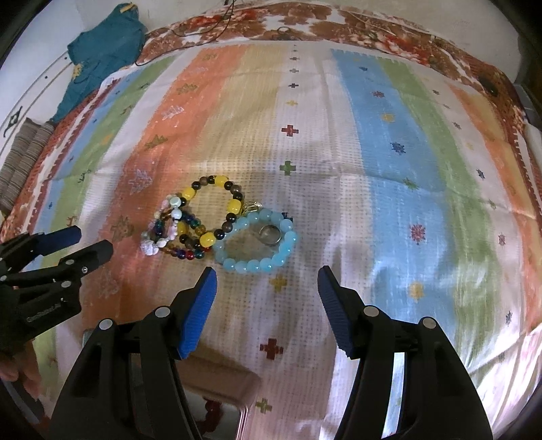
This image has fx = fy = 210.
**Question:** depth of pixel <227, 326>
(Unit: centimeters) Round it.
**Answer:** 16 cm.

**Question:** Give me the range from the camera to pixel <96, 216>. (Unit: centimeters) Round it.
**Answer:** 21 cm.

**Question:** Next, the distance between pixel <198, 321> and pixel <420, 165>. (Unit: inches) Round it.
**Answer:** 11 in.

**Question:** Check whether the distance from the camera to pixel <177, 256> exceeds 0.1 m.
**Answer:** Yep.

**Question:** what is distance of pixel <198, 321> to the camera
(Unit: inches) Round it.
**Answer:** 3 in.

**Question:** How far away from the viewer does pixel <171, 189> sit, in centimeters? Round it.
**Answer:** 22 cm.

